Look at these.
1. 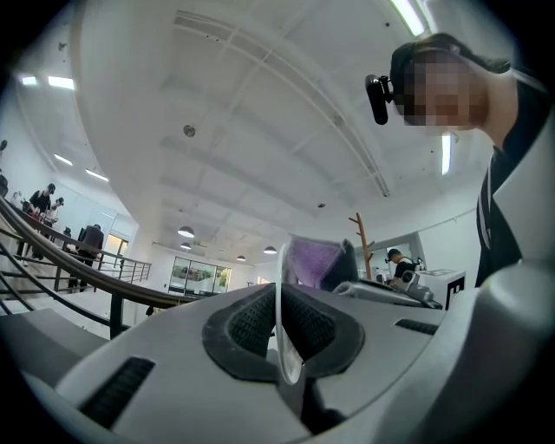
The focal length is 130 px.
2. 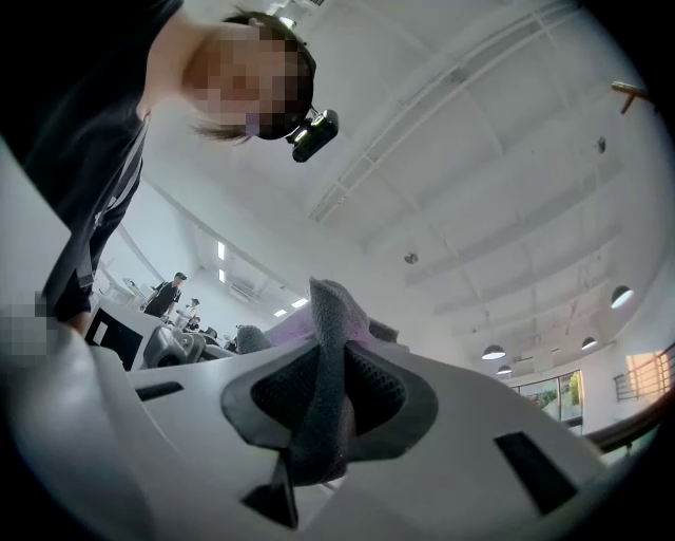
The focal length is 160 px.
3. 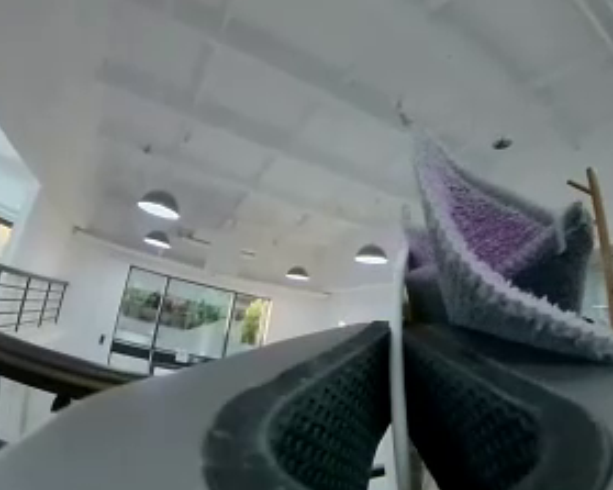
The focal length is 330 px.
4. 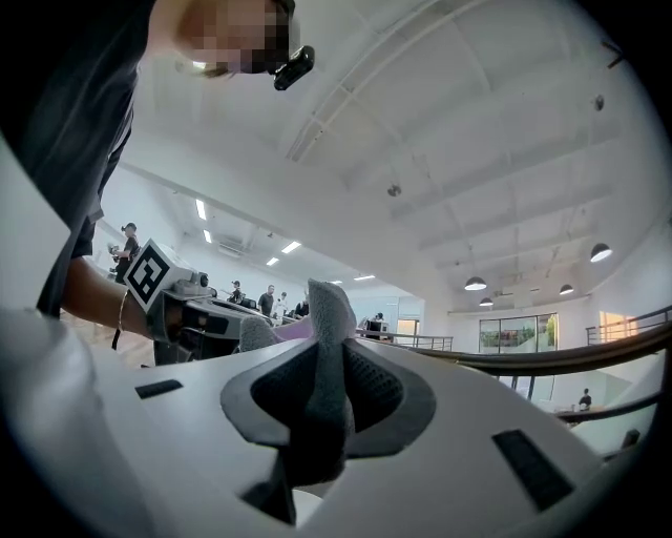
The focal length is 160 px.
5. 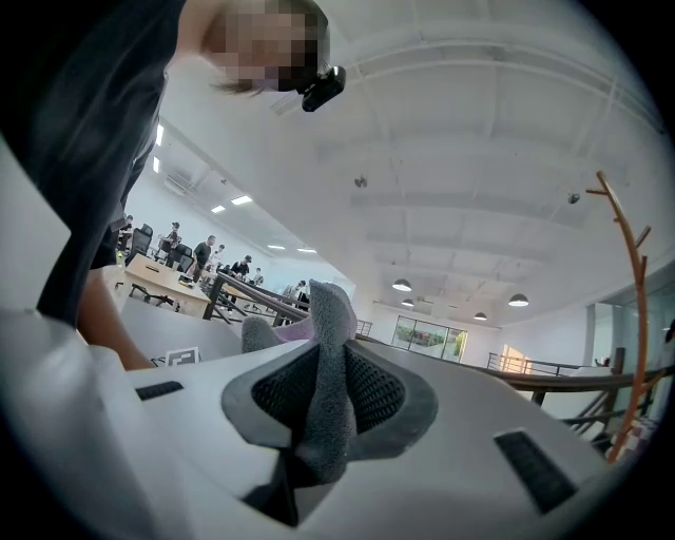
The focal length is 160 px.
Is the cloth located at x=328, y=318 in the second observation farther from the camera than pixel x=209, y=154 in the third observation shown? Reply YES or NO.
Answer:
NO
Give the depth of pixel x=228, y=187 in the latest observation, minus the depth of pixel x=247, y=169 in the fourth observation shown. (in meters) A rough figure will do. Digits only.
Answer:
1.9
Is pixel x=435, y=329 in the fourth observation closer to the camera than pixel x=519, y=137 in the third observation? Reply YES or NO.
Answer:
NO
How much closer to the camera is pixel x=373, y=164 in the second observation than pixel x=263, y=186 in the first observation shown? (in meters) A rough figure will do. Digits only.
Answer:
1.9
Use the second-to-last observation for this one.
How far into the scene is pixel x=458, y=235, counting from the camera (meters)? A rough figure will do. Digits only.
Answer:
3.4
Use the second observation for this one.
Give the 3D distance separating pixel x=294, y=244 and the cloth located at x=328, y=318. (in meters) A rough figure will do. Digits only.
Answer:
2.4
